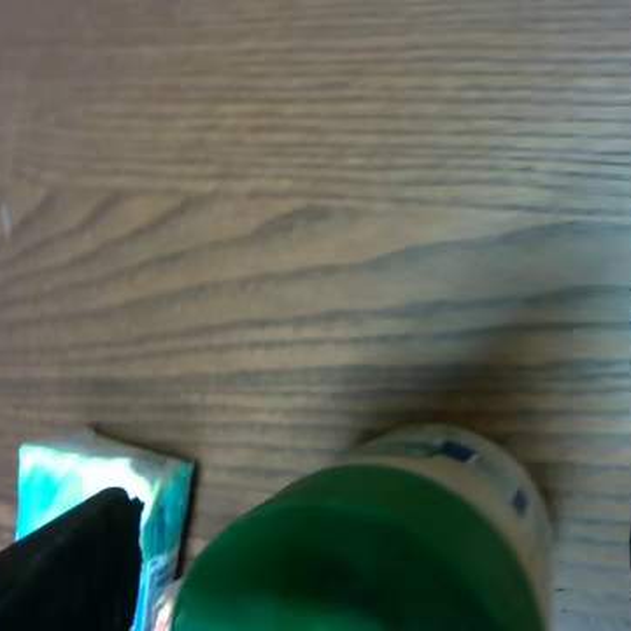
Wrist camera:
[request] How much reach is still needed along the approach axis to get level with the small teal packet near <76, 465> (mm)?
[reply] ~66 millimeters.
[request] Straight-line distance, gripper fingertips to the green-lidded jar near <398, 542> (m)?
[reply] ~0.007 meters.
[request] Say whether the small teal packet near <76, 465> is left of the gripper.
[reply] Yes.
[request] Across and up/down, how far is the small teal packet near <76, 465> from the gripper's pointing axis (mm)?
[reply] Left by 100 millimeters, down by 44 millimeters.
